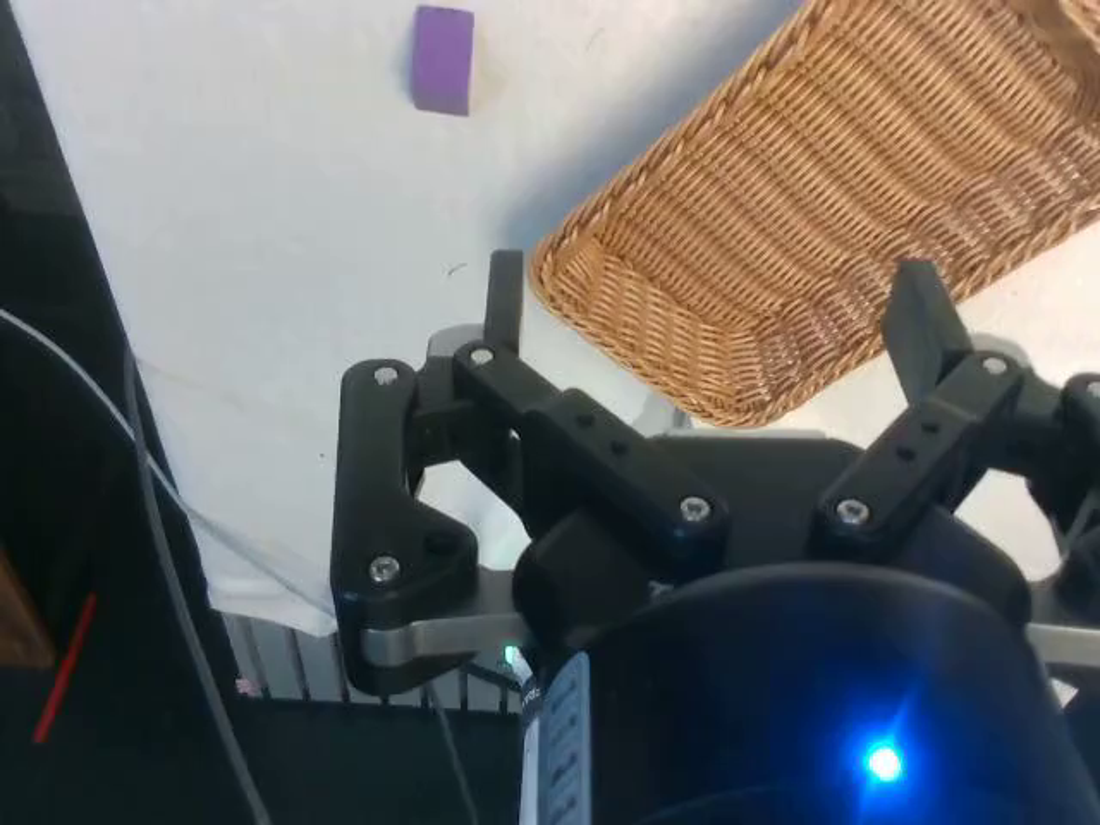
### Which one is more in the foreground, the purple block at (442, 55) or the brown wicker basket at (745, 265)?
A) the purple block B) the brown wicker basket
A

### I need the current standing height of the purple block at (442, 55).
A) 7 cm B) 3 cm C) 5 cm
B

